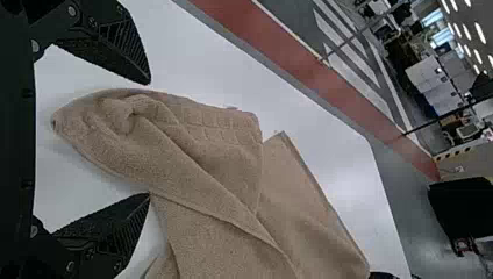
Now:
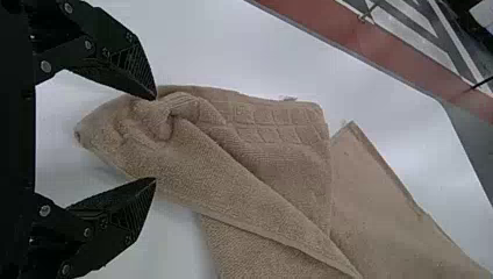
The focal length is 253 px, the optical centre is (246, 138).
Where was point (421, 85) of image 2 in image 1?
[364, 126]
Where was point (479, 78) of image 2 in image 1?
[409, 127]
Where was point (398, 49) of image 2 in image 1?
[347, 92]
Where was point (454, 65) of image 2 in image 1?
[390, 114]
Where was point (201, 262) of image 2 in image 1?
[163, 231]
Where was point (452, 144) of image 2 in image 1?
[371, 174]
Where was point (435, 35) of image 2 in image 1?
[378, 86]
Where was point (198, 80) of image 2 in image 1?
[176, 92]
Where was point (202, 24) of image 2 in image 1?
[185, 49]
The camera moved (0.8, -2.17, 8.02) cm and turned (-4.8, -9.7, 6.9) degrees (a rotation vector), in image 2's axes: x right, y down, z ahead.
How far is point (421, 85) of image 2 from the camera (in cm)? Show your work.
Same point in image 1: (364, 126)
Lens distortion: small
With the camera's turn undone = (364, 126) rotated by (4.8, 9.7, -6.9) degrees = (419, 84)
Disparity in x = 419 − 421 = -2 px, too small to triangulate
Depth ≈ 301.8 cm
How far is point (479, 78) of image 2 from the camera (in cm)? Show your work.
Same point in image 1: (409, 127)
Lens distortion: small
With the camera's turn undone = (409, 127) rotated by (4.8, 9.7, -6.9) degrees = (476, 77)
Disparity in x = 476 − 479 = -3 px, too small to triangulate
Depth ≈ 446.3 cm
